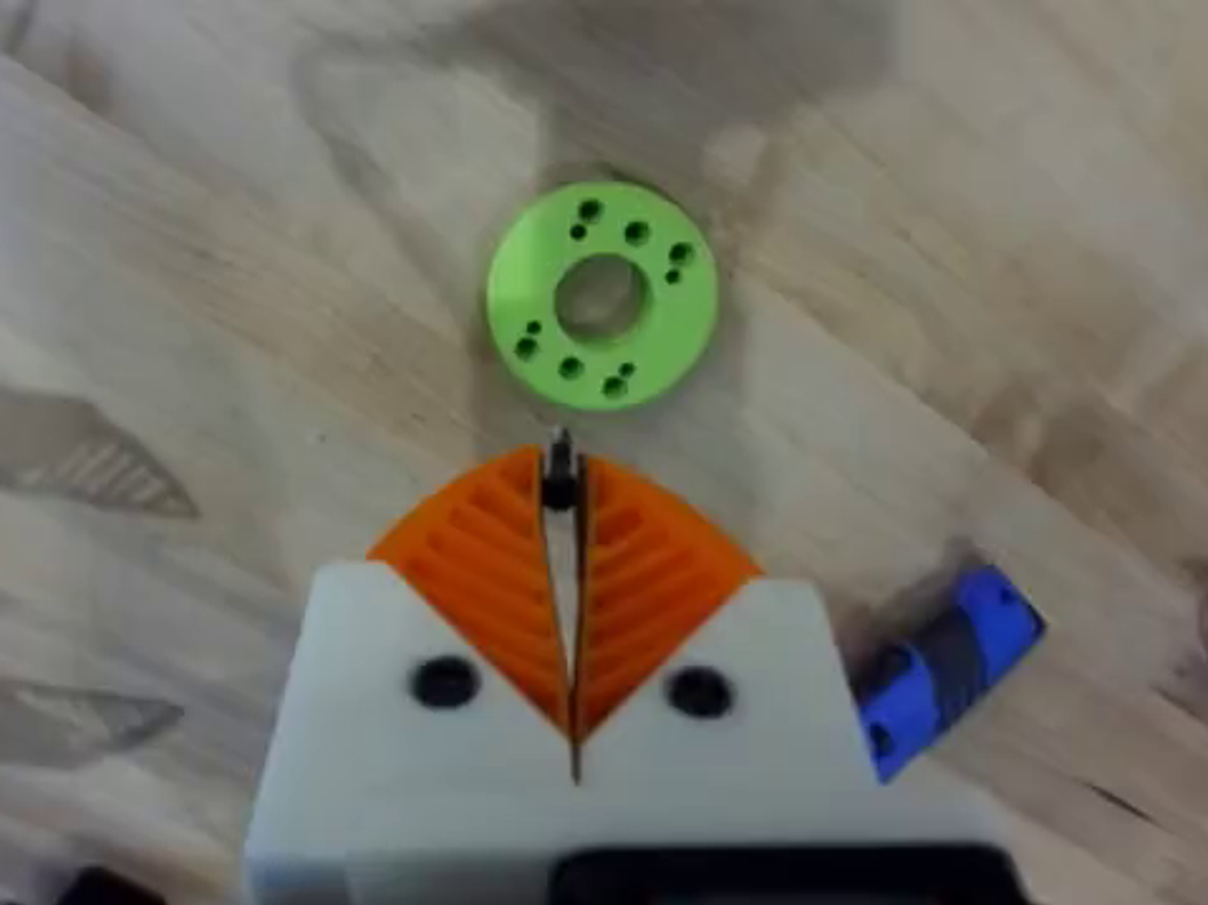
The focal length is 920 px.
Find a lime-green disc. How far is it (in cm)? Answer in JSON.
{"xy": [593, 218], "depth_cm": 34.3}
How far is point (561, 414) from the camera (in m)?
0.384
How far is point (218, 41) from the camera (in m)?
0.325
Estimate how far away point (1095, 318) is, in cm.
38.5
